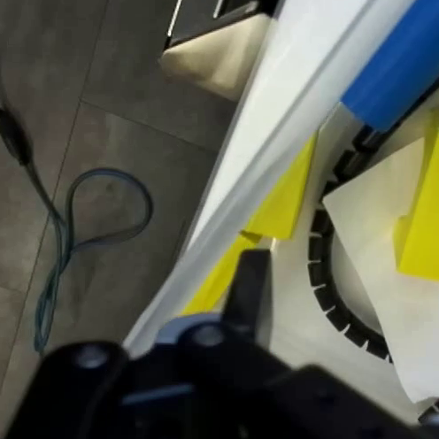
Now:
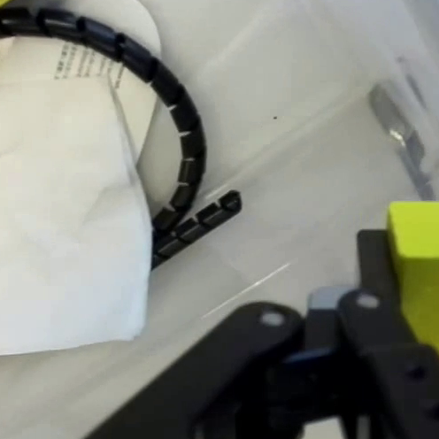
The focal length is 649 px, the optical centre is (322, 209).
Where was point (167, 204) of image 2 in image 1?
out of view
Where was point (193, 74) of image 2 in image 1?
out of view
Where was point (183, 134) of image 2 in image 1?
out of view
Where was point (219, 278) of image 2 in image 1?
out of view
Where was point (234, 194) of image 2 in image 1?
out of view
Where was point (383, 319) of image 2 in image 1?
on the gripper
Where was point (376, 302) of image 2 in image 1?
on the gripper
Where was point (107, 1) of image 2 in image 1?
out of view
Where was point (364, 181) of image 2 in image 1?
out of view
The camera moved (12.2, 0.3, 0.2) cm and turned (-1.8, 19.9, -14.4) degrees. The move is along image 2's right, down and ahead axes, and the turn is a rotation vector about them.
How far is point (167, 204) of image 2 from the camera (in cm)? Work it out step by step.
Same point in image 1: out of view, so can't triangulate
Depth by eye ≈ 31.0 cm
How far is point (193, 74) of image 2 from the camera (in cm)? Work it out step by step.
Same point in image 1: out of view, so can't triangulate
Depth by eye ≈ 28.1 cm
